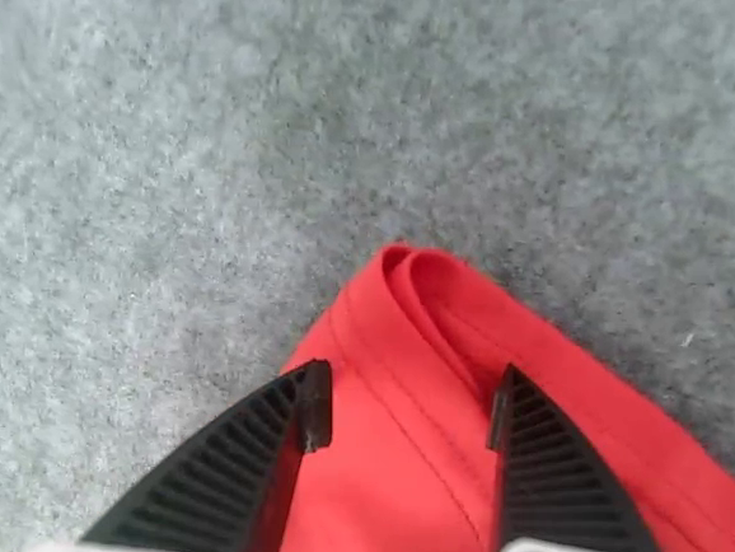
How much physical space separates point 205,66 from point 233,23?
14 millimetres

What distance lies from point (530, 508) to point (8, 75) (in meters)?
0.188

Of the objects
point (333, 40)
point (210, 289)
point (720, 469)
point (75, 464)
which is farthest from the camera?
point (75, 464)

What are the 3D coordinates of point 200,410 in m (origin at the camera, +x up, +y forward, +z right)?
(-0.042, 0.180, -0.052)

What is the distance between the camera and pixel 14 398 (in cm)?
20.1

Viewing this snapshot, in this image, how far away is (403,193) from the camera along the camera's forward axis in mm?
150

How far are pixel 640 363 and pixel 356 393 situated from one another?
0.230 ft

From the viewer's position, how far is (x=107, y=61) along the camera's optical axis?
166mm

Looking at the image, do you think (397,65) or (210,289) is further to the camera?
(210,289)

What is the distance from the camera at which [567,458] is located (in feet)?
0.325

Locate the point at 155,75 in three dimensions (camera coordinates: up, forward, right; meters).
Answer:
(0.056, 0.163, -0.059)

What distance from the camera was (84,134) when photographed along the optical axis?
0.568 feet

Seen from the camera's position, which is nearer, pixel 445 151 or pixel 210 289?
pixel 445 151

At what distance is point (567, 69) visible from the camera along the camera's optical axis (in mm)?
134

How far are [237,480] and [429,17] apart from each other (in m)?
0.113

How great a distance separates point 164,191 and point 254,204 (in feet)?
0.095

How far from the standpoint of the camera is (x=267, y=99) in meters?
0.155

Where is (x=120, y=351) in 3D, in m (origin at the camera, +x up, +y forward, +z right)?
(-0.024, 0.184, -0.079)

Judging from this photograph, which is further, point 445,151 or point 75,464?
point 75,464

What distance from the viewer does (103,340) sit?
0.606 feet

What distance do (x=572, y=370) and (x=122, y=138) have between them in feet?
0.458

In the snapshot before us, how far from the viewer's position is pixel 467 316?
135mm

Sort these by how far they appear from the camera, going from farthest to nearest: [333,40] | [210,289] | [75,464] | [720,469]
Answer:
[75,464] → [210,289] → [333,40] → [720,469]
